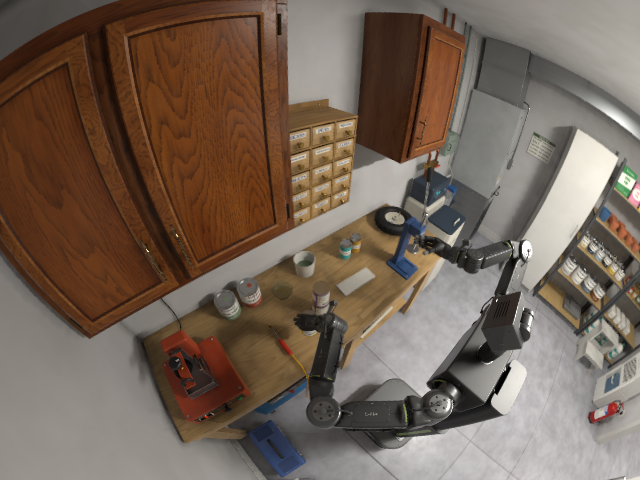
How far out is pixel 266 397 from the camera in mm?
876

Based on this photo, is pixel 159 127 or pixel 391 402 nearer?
pixel 159 127

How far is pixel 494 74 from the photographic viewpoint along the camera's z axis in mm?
1507

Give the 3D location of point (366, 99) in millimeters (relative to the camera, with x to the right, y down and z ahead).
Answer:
(225, -679, 1039)

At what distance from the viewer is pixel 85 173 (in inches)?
12.32

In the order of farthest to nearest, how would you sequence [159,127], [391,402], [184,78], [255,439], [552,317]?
[552,317]
[255,439]
[391,402]
[159,127]
[184,78]

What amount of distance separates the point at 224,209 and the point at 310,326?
19.78 inches

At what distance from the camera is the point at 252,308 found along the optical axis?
119.4cm

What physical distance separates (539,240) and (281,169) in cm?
279.7

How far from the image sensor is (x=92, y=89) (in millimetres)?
236

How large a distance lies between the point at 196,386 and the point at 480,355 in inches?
39.42

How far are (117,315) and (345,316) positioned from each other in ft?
3.232

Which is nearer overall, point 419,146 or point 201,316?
point 419,146

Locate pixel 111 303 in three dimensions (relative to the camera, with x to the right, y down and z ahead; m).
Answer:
(-0.577, 0.176, 0.491)

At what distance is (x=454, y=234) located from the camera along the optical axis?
185.1cm

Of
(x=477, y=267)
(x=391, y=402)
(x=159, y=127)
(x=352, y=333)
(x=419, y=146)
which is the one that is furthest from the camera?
(x=352, y=333)

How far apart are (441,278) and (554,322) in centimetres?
173.2

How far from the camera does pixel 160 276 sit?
564 mm

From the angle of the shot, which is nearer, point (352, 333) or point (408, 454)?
point (352, 333)

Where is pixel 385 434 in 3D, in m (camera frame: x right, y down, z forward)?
(0.428, 1.270, 1.211)

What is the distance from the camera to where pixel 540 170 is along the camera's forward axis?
76.68 inches

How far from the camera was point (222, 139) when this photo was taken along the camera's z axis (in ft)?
1.621

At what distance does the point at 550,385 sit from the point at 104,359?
11.220 feet
